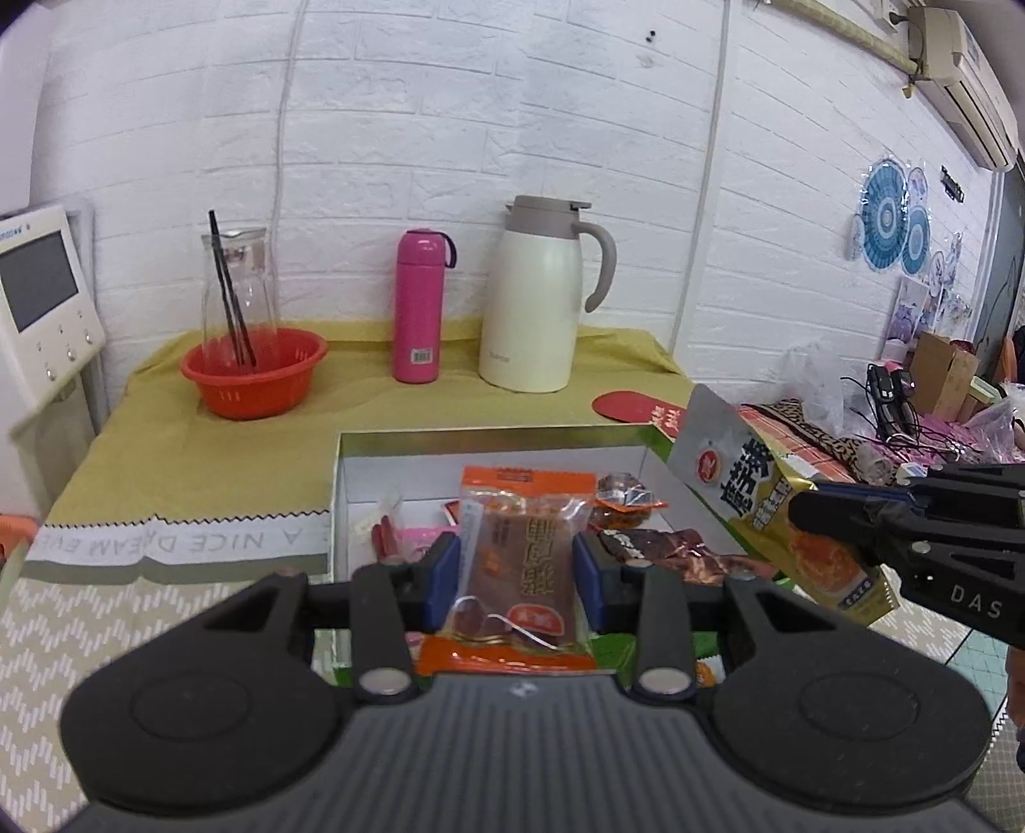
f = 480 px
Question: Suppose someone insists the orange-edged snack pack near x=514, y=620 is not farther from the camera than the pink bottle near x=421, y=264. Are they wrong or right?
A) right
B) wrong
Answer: A) right

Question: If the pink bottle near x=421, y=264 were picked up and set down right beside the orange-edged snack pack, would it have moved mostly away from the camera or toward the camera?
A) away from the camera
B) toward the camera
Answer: B) toward the camera

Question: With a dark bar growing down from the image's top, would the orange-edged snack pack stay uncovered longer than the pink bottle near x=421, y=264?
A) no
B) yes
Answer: B) yes

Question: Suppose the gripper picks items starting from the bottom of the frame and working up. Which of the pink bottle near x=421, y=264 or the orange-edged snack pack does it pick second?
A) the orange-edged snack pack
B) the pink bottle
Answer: B) the pink bottle

